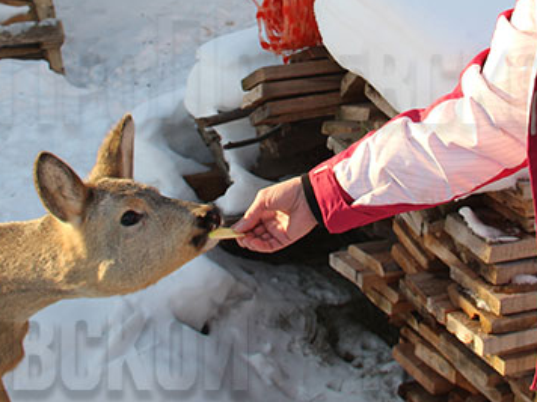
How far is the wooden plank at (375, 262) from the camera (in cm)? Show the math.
Edge pixels: (348, 247), (403, 273)
Physical span ≈ 28.0 cm
Span in pixels = √((403 - 348)² + (273 - 247)²) = 61 px
Focal length ≈ 1000 px
Depth = focal length · physical span / span in pixels = 1000 · 28.0 / 61 = 459.0 cm
